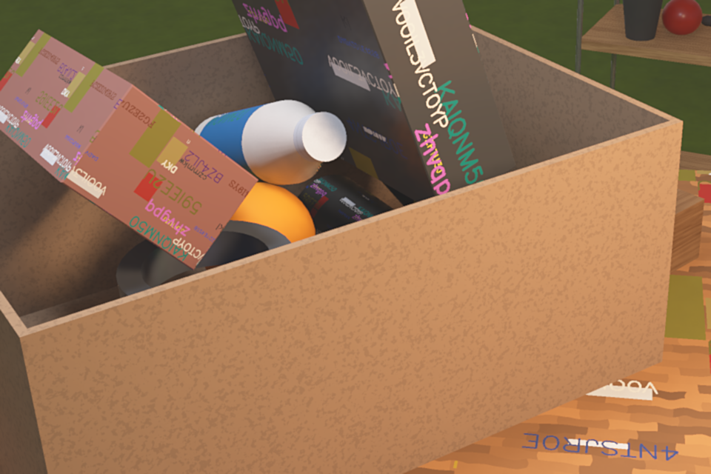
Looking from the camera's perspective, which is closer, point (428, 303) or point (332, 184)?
point (428, 303)

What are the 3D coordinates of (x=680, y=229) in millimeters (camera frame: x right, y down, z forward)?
(233, -6, 906)

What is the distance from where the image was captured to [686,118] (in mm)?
2814

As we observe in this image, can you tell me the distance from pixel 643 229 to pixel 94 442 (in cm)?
35.1

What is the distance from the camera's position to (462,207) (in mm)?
676

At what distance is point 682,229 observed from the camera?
2.979ft

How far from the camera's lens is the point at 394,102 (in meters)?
0.726

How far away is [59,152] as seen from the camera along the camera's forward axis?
0.686 meters

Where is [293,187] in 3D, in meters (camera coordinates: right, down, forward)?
(-0.048, -0.038, 0.980)

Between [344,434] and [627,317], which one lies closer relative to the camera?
[344,434]

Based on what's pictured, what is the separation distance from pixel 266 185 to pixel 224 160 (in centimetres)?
10.7

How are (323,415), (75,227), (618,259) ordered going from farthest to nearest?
(75,227) → (618,259) → (323,415)

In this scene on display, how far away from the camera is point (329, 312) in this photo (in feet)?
2.155

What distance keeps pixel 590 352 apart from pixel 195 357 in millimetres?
274

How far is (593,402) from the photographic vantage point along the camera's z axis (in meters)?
0.787

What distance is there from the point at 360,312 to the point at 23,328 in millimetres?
180

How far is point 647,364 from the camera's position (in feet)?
2.674
